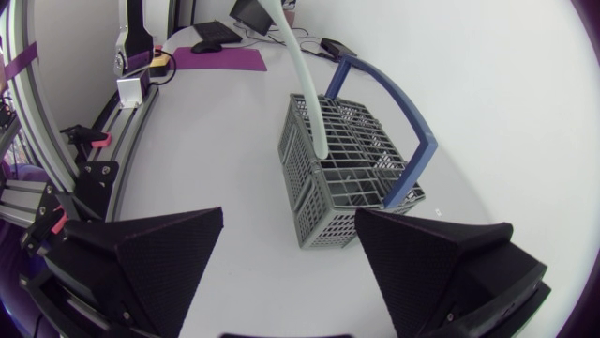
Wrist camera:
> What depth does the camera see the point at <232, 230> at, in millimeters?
278 millimeters
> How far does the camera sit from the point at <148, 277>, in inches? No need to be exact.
2 inches
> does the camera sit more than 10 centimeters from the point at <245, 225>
Yes
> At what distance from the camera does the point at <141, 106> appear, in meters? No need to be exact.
0.35 meters
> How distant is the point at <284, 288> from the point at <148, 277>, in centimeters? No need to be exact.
23 centimeters
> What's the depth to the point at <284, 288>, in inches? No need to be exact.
9 inches
